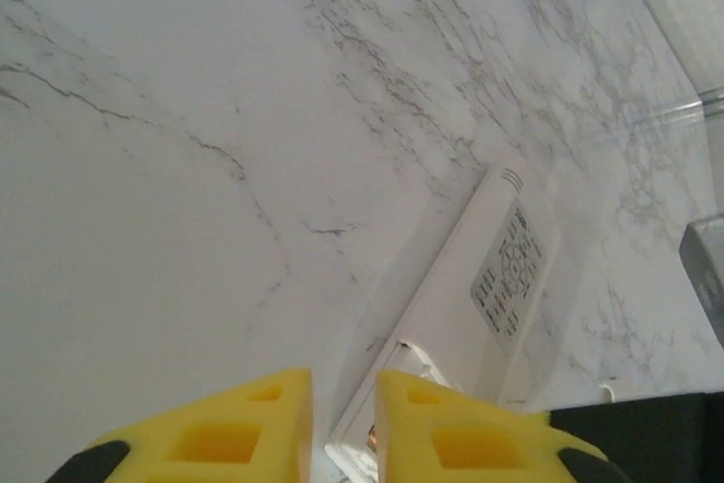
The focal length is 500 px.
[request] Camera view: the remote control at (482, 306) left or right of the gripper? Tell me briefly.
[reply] Right, I think.
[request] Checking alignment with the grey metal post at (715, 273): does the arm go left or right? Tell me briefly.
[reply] My answer: right.
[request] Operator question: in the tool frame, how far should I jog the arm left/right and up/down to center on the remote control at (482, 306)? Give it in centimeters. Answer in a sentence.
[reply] To center the remote control at (482, 306) on the tool axis, the gripper moves 4.9 cm to the right and 3.6 cm down.
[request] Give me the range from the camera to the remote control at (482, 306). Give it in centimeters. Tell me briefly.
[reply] Roughly 17.9 cm.
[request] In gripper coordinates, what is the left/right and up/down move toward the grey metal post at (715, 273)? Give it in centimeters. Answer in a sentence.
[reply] It's 12.8 cm to the right and 2.1 cm down.
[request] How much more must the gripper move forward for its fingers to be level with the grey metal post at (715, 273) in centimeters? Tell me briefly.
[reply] Something like 7.7 cm.
